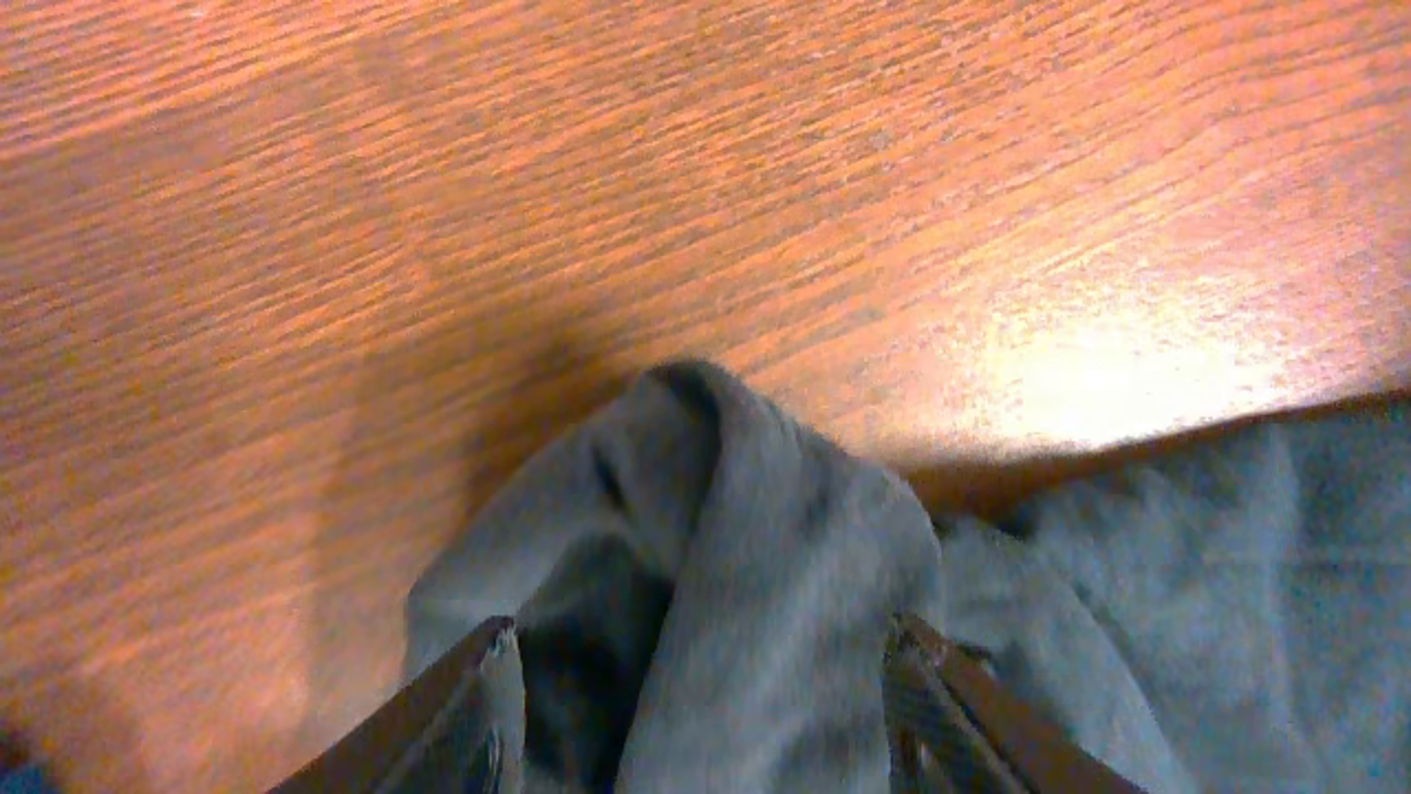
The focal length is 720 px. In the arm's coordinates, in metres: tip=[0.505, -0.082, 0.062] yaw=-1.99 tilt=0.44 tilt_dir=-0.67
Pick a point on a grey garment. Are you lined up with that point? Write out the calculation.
Grey garment: at (702, 554)
Spot straight below the gripper: (680, 581)
Gap right in the image ≈ 0.003 m
Gap up in the image ≈ 0.005 m
Image right, in the arm's axes = (cos(yaw), sin(yaw)) = (cos(-1.99), sin(-1.99)) = (-0.407, -0.913)
Image up, in the arm's axes = (-sin(yaw), cos(yaw)) = (0.913, -0.407)
Move = gap right × image right + gap up × image up = 0.003 × (-0.407, -0.913) + 0.005 × (0.913, -0.407) = (0.003, -0.005) m
New position = tip + move = (0.505, -0.082) + (0.003, -0.005) = (0.508, -0.087) m
Length of the move = √(0.003² + (-0.005)²) = 0.006 m
Lined up (within 0.02 m)? 0.006 < 0.02, so yes
